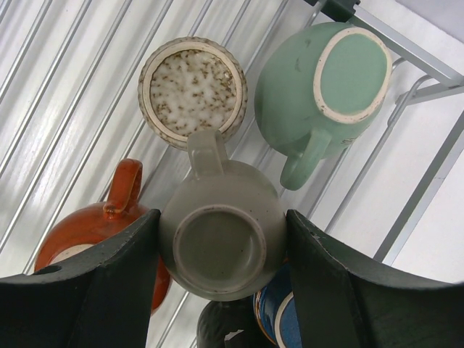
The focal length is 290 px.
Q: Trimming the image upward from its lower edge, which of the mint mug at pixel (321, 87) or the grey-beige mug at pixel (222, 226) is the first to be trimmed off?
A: The grey-beige mug
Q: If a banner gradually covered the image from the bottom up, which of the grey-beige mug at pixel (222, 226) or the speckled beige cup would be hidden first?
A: The grey-beige mug
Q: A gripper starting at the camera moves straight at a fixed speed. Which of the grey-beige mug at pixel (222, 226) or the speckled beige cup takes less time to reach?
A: The grey-beige mug
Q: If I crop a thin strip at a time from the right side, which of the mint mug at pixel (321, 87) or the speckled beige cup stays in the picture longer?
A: The speckled beige cup
